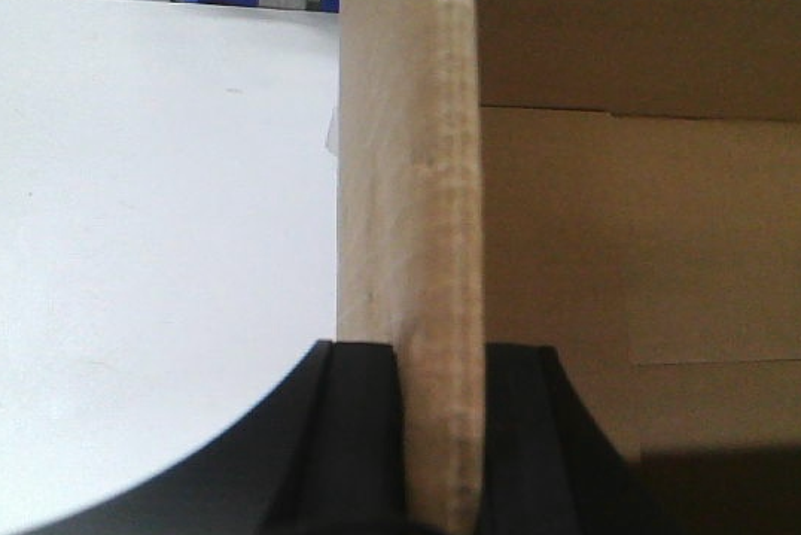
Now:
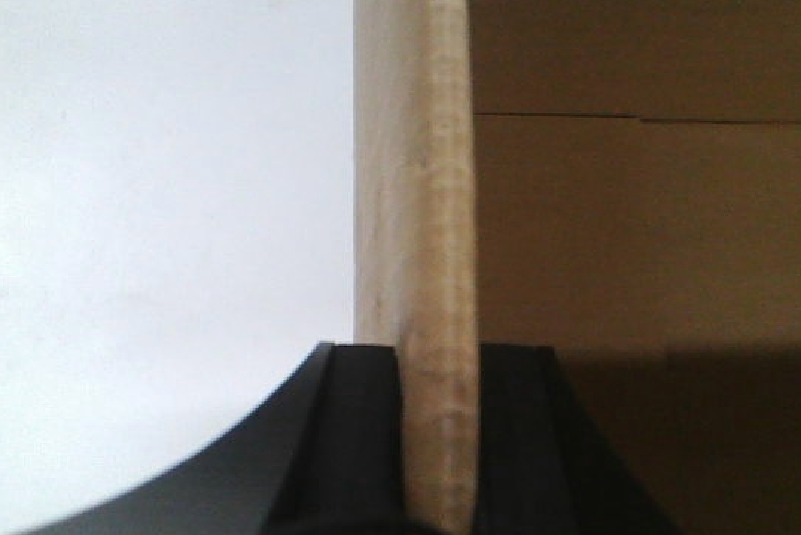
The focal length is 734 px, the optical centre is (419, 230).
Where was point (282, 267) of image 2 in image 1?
[240, 330]
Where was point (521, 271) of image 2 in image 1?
hidden
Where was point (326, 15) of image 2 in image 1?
[281, 107]
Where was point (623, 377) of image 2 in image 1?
hidden
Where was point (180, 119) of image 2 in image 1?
[144, 197]
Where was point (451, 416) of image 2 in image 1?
moved
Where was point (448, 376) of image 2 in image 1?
moved
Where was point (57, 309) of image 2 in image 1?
[18, 375]
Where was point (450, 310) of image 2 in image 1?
moved
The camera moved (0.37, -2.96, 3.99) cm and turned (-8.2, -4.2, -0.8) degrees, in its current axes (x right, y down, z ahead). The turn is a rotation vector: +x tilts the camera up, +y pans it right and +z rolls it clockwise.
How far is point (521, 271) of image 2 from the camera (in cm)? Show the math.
In image 1: hidden, so can't triangulate
Depth by eye ≈ 34.6 cm
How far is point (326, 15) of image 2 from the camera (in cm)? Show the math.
In image 1: (281, 107)
Lens distortion: small
With the camera's turn undone = (281, 107) rotated by (8.2, 4.2, 0.8) degrees = (335, -4)
Parallax in y = -4 - 15 = -19 px
Pixels from centre = -4 - 230 = -234 px
Depth = (focal length * move down - pixels from centre * move ahead) / parallax = (734 * (-2.96) - (-234) * 3.99) / (-19) = (-2172.64 - (-933.66)) / (-19) = -1238.98 / (-19) = 65.2 cm
